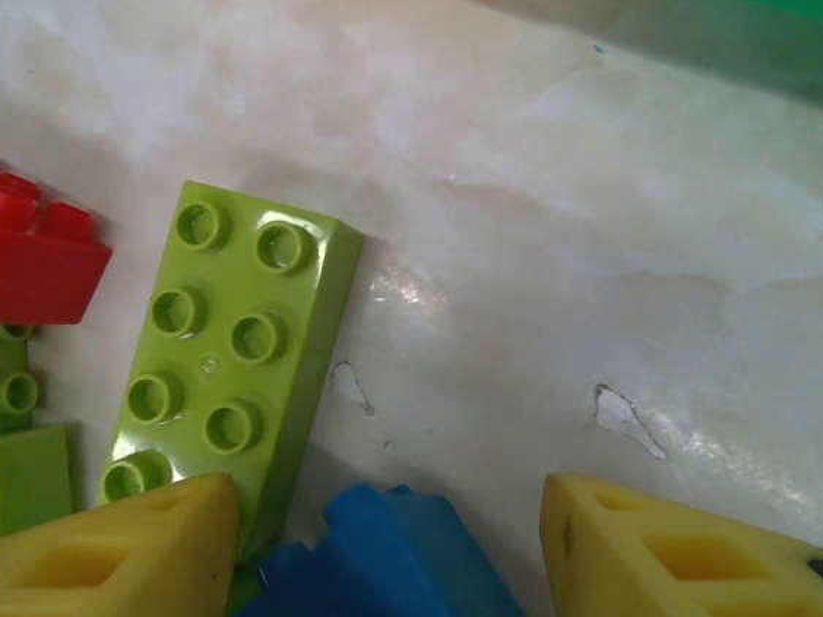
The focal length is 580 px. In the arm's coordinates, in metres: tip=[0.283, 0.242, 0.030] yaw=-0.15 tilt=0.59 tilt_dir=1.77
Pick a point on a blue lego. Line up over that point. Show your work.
Blue lego: pixel (401, 565)
Where the gripper would land: (390, 502)
Gap right in the image ≈ 0.004 m
Gap up in the image ≈ -0.006 m
Image right, in the arm's axes = (cos(yaw), sin(yaw)) = (cos(-0.15), sin(-0.15)) = (0.989, -0.149)
Image up, in the arm's axes = (-sin(yaw), cos(yaw)) = (0.149, 0.989)
Move = gap right × image right + gap up × image up = 0.004 × (0.989, -0.149) + (-0.006) × (0.149, 0.989) = (0.003, -0.007) m
Goal = tip + move = (0.283, 0.242) + (0.003, -0.007) = (0.286, 0.235) m
Distance to move = √(0.003² + (-0.007)²) = 0.008 m
Lined up already (within 0.02 m)? 0.008 < 0.02, so yes
